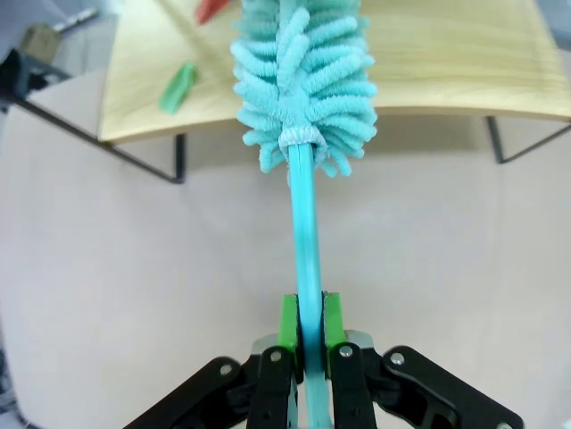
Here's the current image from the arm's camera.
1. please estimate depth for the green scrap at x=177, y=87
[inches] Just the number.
8.3
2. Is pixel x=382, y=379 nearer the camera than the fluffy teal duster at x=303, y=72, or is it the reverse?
pixel x=382, y=379
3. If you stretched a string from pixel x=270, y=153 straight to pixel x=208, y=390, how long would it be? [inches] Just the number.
4.1
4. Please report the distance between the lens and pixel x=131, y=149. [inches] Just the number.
15.1
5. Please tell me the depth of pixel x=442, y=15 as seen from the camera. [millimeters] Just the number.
201
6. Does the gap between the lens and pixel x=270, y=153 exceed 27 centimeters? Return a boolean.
false
